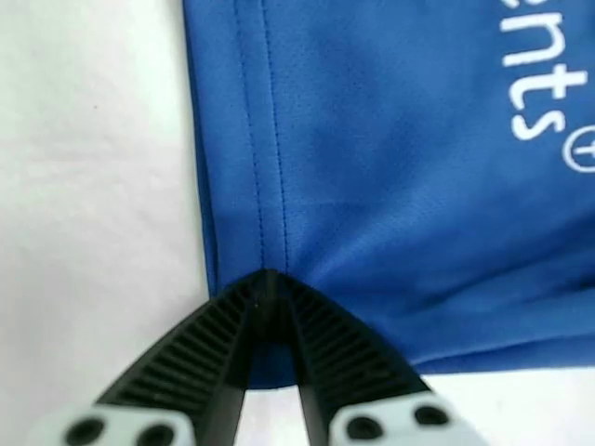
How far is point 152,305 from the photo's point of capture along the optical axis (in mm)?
131

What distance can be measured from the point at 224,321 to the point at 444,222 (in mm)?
65

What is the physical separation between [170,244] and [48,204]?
0.04 metres

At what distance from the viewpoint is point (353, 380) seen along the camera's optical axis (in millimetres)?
84

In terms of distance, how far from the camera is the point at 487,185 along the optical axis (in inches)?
4.50

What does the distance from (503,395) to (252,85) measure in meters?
0.12

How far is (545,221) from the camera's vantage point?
11.5 cm

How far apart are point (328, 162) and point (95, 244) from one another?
0.248ft

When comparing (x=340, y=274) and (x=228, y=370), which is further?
(x=340, y=274)

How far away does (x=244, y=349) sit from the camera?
0.341 feet

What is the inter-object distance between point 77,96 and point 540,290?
0.14 m

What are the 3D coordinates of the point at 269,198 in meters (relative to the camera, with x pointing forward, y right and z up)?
(0.119, -0.008, 0.007)

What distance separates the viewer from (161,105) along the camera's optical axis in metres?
0.12

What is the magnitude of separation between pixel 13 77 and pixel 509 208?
0.480ft

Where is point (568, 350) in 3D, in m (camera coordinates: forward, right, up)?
(0.118, 0.076, -0.035)

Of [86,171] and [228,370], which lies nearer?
[228,370]

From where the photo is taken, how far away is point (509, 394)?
126 mm

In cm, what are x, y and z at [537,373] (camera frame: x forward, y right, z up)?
(12.5, 7.1, -4.4)

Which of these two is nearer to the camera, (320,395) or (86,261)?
(320,395)

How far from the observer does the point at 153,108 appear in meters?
0.12

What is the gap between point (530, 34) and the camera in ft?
0.35
